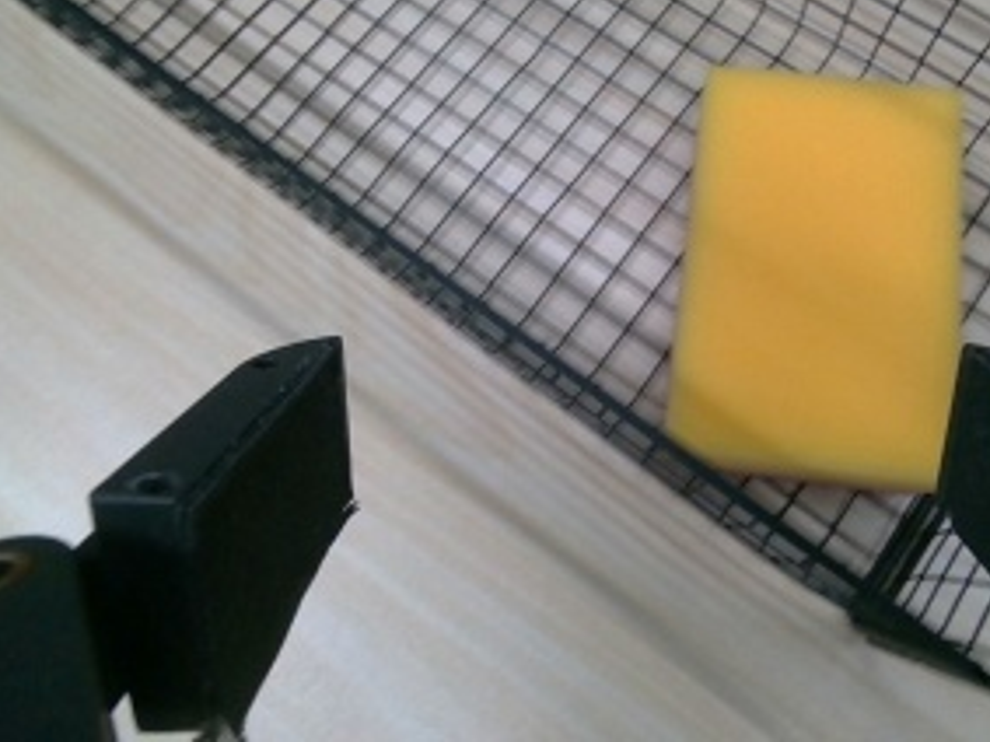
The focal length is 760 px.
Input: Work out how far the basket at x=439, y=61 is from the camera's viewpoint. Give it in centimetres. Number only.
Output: 25
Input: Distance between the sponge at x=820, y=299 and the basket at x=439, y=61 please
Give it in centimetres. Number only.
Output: 15
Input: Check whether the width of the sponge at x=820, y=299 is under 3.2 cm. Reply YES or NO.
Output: NO
